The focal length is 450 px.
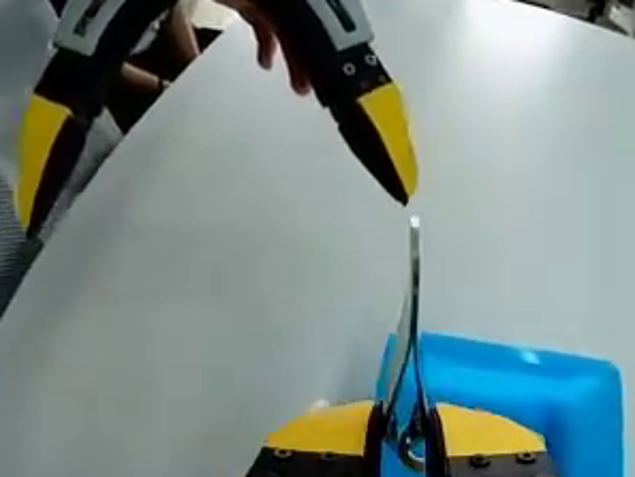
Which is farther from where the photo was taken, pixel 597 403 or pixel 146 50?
pixel 146 50

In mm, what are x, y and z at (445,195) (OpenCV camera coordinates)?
(97, -32, 334)

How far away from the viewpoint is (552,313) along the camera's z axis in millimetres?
268

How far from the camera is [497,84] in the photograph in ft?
1.428

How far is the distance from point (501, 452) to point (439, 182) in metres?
0.282

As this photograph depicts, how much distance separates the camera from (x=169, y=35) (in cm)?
87.4

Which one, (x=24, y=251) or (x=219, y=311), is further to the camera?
(x=24, y=251)

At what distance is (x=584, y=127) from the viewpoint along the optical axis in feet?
1.294

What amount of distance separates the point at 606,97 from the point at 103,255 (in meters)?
0.537

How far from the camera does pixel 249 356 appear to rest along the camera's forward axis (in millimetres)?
256

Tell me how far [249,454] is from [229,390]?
3.8 centimetres

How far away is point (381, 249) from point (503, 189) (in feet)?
0.391

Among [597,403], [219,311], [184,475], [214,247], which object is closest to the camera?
[597,403]

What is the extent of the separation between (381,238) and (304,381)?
0.115 m

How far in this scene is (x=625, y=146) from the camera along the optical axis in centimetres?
37.7

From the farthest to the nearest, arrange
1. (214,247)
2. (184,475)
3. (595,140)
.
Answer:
(595,140) > (214,247) > (184,475)

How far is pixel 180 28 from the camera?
0.872m

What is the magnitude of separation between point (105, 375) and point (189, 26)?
850 millimetres

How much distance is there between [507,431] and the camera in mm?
89

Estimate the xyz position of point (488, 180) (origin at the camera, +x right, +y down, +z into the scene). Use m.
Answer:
(0.137, -0.046, 0.344)

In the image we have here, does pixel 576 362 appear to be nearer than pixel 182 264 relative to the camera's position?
Yes

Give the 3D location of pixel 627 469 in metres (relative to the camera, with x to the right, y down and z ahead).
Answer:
(0.173, 0.144, 0.196)

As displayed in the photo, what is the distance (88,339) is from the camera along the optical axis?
0.849 feet
